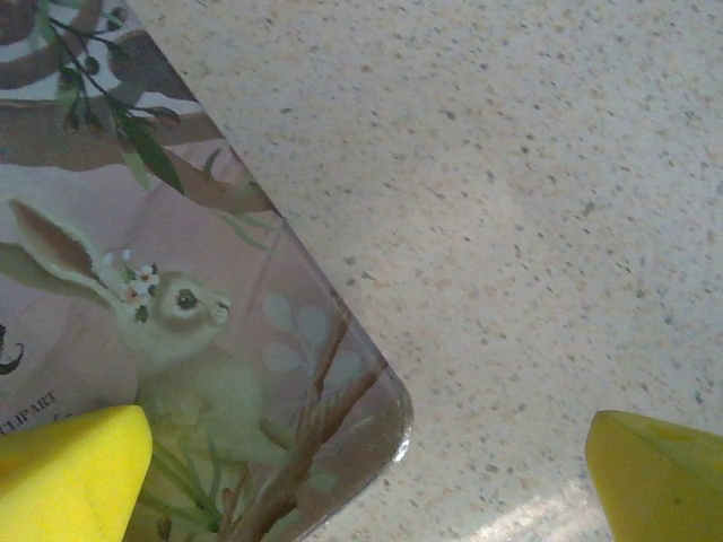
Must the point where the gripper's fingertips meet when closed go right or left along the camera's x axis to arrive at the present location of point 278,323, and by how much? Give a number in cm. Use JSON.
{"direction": "left", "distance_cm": 1.9}

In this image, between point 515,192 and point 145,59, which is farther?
point 515,192

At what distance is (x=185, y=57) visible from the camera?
186 mm

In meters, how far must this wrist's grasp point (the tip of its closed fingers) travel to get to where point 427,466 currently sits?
0.104

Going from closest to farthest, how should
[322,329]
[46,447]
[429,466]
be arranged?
[46,447] < [322,329] < [429,466]

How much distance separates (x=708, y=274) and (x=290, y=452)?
0.675 feet

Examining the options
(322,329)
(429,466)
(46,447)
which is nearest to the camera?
(46,447)

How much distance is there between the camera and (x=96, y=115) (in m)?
0.101

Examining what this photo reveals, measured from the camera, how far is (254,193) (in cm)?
10.1

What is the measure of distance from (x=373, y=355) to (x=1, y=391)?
3.09 inches

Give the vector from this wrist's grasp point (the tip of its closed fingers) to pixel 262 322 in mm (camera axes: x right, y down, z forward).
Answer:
(-23, -23, 3)

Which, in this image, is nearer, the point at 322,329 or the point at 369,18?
the point at 322,329

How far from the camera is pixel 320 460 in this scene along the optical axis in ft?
0.296

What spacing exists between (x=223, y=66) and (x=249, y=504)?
171mm

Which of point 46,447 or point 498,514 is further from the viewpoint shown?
point 498,514

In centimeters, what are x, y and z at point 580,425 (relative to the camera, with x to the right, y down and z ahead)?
(9.4, 6.7, 18.8)

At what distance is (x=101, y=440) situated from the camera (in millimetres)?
78

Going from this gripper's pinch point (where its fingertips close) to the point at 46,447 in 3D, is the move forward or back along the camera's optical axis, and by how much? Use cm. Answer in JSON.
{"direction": "back", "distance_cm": 2.2}

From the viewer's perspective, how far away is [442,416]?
18.4 cm

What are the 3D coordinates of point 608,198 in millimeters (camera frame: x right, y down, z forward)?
(111, -32, 196)

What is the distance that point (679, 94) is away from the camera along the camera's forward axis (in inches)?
7.98

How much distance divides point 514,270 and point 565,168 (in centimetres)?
5.2

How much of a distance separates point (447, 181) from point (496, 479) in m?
0.128

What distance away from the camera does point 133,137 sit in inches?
3.98

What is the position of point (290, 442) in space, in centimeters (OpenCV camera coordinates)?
(-1.5, 3.6, 9.1)

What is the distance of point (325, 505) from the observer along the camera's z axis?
0.089 m

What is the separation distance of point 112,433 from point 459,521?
5.97 inches
